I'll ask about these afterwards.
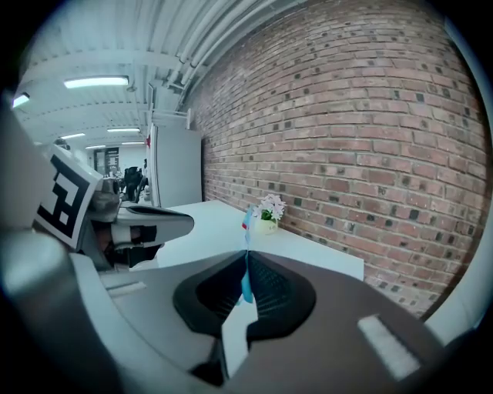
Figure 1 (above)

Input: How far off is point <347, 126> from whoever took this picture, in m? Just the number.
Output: 0.351
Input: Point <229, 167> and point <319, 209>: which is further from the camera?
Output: point <229, 167>
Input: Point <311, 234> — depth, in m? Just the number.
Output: 0.534
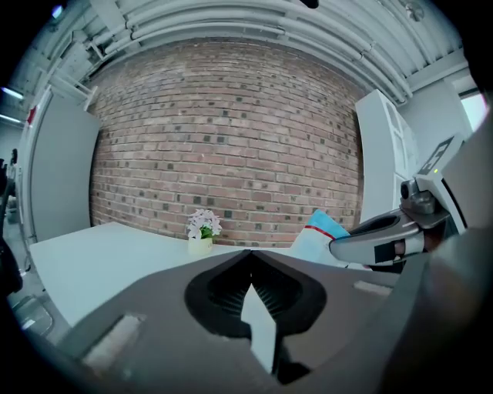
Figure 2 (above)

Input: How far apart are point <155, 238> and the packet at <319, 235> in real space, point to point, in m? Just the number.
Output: 0.726
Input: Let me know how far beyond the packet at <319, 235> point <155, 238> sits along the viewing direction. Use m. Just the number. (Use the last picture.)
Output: 0.379
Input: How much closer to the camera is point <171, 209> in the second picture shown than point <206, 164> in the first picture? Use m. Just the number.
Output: 0.718
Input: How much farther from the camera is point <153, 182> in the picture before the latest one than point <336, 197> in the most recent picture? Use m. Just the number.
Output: 0.266
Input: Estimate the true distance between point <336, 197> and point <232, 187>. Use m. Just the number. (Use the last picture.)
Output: 0.693
